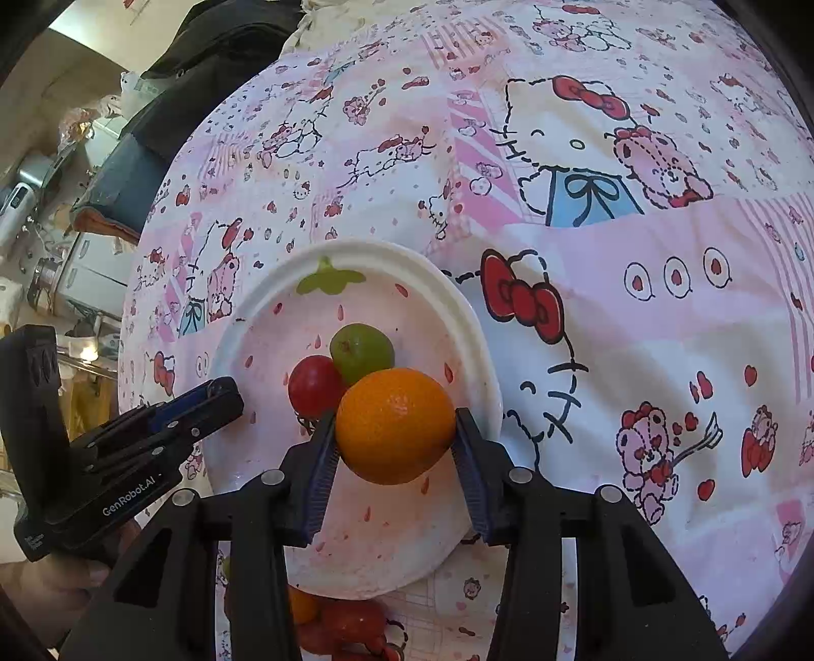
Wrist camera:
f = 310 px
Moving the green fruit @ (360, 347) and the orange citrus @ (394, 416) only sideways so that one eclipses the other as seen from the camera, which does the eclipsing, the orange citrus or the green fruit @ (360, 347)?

The orange citrus

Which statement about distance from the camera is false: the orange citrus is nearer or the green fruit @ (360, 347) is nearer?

The green fruit is nearer

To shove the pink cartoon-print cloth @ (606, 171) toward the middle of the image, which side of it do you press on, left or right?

Right

